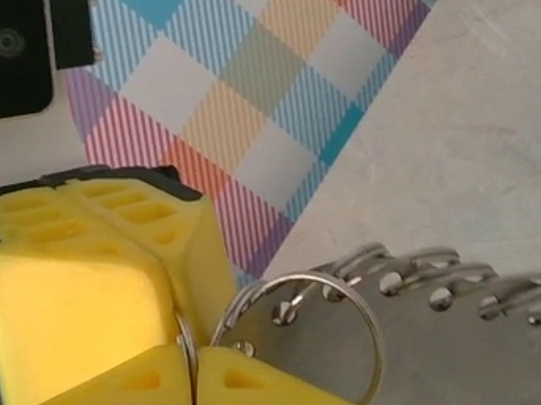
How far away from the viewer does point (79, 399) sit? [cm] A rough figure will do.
7
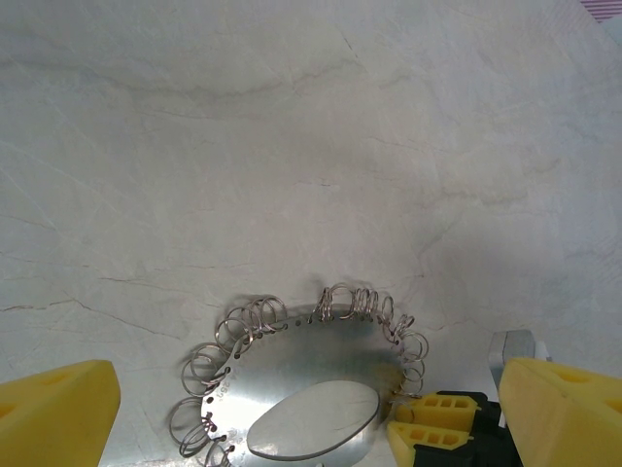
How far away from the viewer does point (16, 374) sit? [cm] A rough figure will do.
18
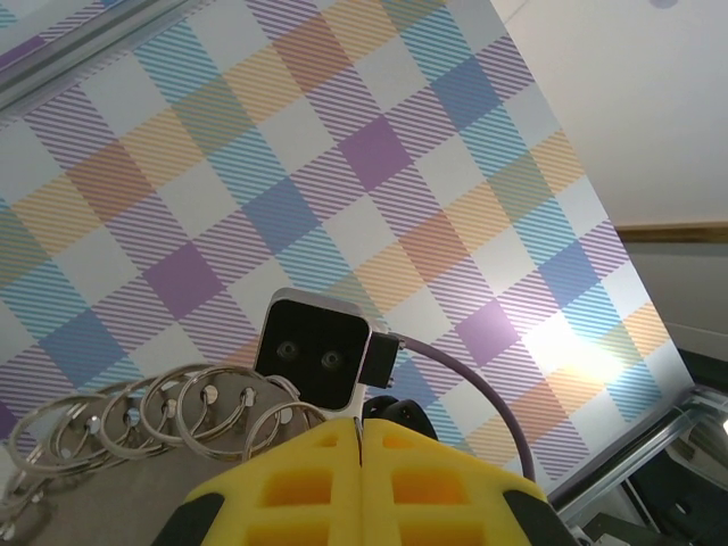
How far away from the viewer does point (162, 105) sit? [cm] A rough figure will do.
65
